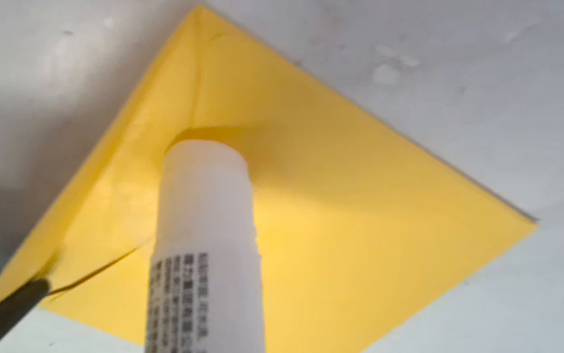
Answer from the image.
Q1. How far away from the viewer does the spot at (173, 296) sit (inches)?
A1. roughly 3.5 inches

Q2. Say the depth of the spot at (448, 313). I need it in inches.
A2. roughly 6.5 inches

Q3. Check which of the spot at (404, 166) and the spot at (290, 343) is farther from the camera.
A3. the spot at (290, 343)

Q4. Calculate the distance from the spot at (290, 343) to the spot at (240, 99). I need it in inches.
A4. roughly 3.8 inches

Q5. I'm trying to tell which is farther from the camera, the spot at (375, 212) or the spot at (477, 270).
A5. the spot at (477, 270)

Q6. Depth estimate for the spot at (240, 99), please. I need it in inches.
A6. roughly 4.1 inches

